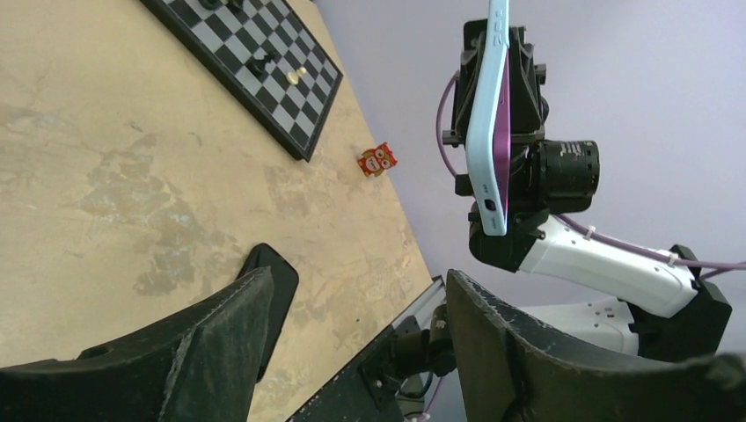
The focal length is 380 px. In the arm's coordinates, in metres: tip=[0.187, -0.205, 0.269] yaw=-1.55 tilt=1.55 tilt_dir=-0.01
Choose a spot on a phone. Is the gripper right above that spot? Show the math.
Phone: pixel (281, 305)
Spot straight below the gripper: (76, 388)
Gap right in the image ≈ 0.161 m
Gap up in the image ≈ 0.126 m
Image right, in the arm's axes = (cos(yaw), sin(yaw)) = (cos(-1.55), sin(-1.55)) = (0.021, -1.000)
Image up, in the arm's axes = (-sin(yaw), cos(yaw)) = (1.000, 0.021)
Move = gap right · image right + gap up · image up = 0.161 · (0.021, -1.000) + 0.126 · (1.000, 0.021) = (0.129, -0.158) m
Goal = tip + move = (0.187, -0.205) + (0.129, -0.158) = (0.316, -0.363) m
Length of the move = √(0.129² + (-0.158)²) = 0.204 m
Lined up (within 0.02 m)? 0.204 ≥ 0.02, so no
